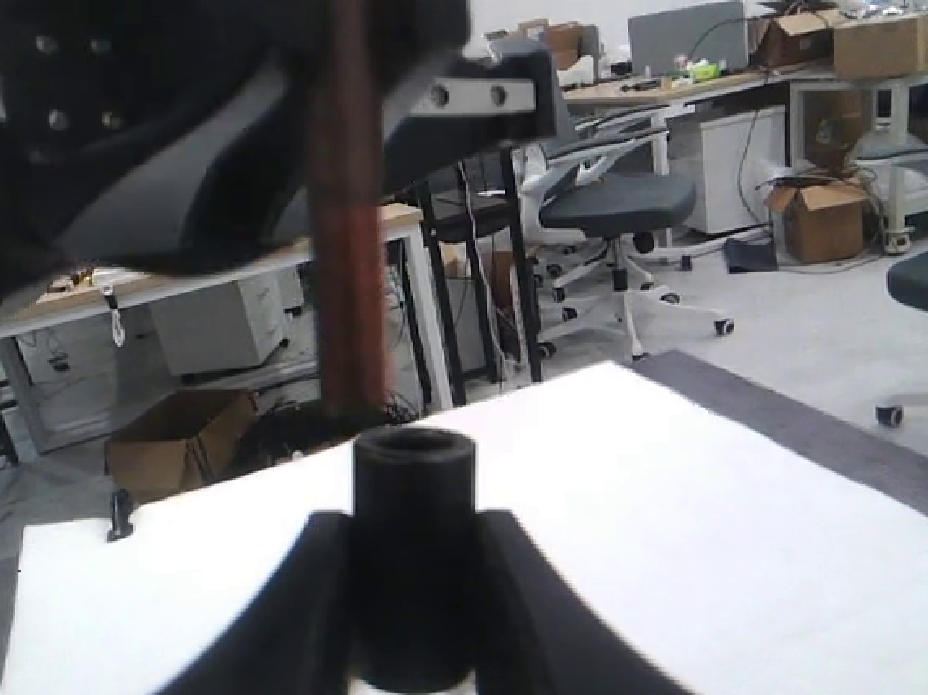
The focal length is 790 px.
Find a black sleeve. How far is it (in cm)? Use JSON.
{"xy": [413, 559], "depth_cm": 10.5}
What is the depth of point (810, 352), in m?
2.337
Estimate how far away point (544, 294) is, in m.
3.137
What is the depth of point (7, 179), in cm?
14.3
